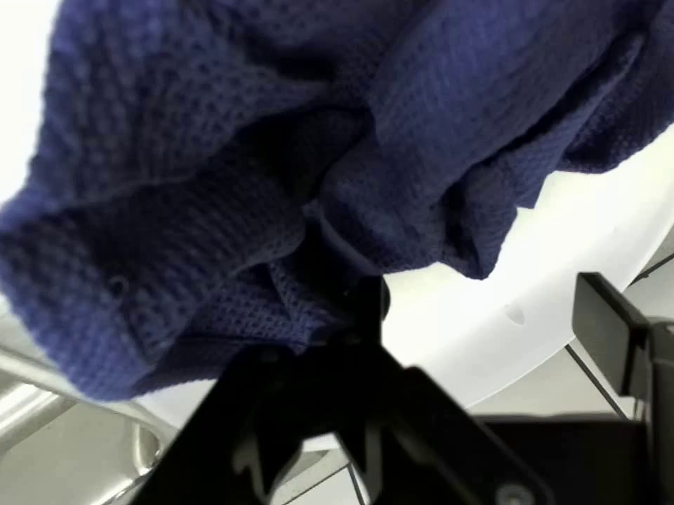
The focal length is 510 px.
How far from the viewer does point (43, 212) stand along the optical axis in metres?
0.09

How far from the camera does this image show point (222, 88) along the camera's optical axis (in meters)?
0.10

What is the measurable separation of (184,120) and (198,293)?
1.47 inches

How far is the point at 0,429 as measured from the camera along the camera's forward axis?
0.36 m

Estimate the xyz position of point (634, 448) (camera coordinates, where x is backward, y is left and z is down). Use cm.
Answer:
(-8.5, -5.2, 3.4)

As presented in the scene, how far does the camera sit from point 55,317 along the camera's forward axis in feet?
0.33

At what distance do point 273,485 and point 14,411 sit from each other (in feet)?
1.01

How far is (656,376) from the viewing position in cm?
9.5

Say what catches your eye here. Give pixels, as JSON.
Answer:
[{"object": "towel", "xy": [382, 139]}, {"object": "bowl", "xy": [481, 336]}]

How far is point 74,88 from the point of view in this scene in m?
0.09

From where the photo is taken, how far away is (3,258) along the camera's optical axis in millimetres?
93

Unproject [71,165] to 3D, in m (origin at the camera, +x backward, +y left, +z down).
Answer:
(-0.090, 0.043, -0.014)

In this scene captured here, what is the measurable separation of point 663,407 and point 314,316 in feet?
0.31

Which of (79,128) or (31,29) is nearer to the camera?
(79,128)

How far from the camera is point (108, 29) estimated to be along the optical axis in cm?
8.3

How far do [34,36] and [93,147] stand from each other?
9.6 cm

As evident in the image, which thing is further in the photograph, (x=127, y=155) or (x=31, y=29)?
(x=31, y=29)

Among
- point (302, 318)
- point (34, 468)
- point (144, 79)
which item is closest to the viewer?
point (144, 79)
